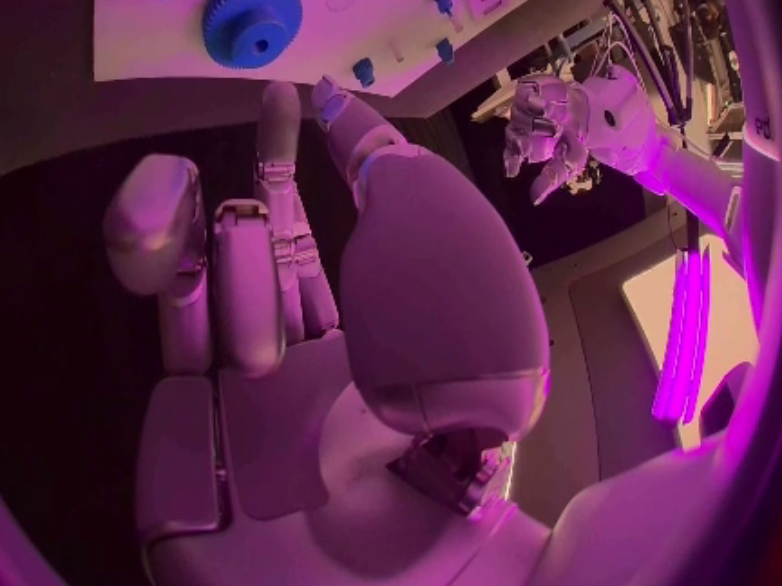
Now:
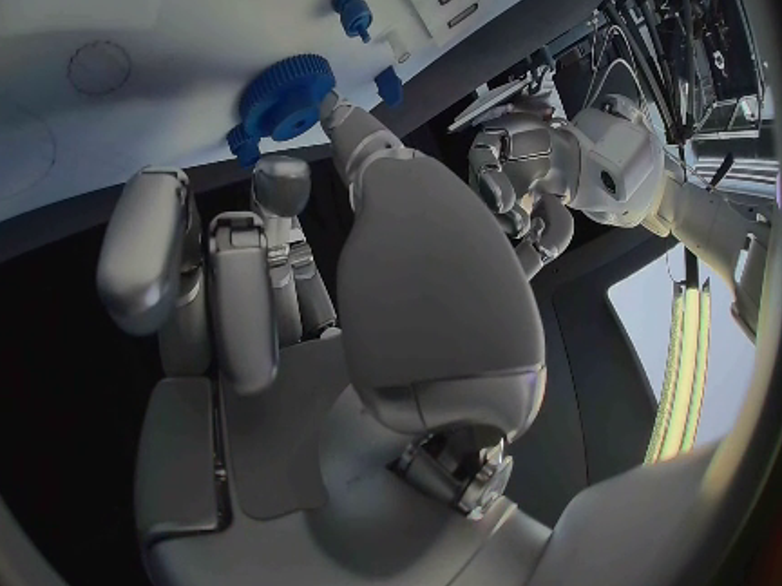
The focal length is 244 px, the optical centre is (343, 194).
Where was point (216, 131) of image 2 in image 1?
[352, 58]
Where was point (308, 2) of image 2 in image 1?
out of view
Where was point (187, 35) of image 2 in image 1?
out of view
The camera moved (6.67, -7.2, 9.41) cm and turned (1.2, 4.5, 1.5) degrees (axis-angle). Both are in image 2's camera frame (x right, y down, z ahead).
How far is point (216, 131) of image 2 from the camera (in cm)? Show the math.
Same point in image 1: (352, 58)
Lens distortion: too large to triangulate
Estimated depth ≈ 13.6 cm
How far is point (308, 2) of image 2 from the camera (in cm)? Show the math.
Same point in image 1: out of view, so can't triangulate
Estimated depth ≈ 8.7 cm
